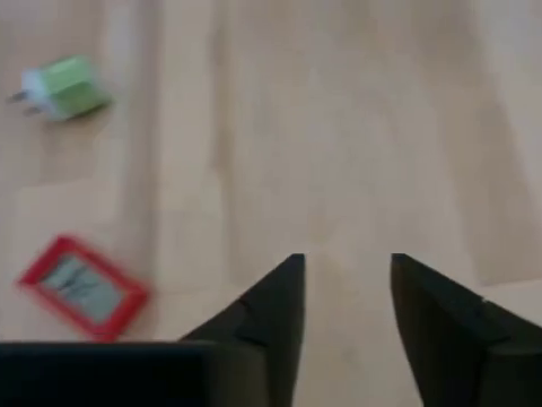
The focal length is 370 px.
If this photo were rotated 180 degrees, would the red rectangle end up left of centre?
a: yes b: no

b: no

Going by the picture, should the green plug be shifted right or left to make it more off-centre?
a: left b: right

a: left

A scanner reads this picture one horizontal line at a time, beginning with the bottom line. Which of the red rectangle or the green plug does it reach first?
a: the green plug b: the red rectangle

b: the red rectangle

